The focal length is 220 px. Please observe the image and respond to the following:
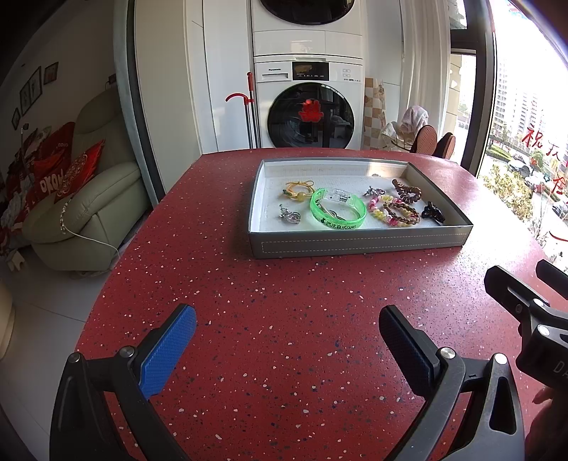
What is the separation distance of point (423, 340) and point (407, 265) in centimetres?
17.2

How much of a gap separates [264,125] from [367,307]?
117.6 cm

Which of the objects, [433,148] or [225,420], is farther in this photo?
[433,148]

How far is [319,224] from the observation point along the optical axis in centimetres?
27.2

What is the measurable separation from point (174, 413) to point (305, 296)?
15.7 centimetres

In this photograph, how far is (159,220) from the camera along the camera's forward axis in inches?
12.20

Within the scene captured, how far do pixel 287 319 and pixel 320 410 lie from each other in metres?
0.08

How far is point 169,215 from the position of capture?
1.047 feet

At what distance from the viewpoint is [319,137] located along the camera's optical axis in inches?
44.98

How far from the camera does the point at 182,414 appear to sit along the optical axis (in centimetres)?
11.4

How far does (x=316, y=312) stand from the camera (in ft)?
0.61

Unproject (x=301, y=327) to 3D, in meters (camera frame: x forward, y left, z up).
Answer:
(0.174, -0.013, -0.072)

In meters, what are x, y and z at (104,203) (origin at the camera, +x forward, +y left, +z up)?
(0.690, 0.779, 0.166)

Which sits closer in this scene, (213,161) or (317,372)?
(317,372)

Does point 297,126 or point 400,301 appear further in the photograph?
point 297,126

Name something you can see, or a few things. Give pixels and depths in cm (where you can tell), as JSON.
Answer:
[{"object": "grey tray", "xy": [355, 245], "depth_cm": 22.5}, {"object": "black hair clip", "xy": [433, 212], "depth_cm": 26.6}, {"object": "green bangle", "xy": [337, 213]}, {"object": "pink-yellow bead bracelet", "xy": [382, 209]}, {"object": "yellow cord bracelet", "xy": [298, 190]}, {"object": "silver charm", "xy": [289, 215], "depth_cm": 27.8}]

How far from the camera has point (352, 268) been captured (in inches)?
8.66

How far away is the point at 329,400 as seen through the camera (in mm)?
126
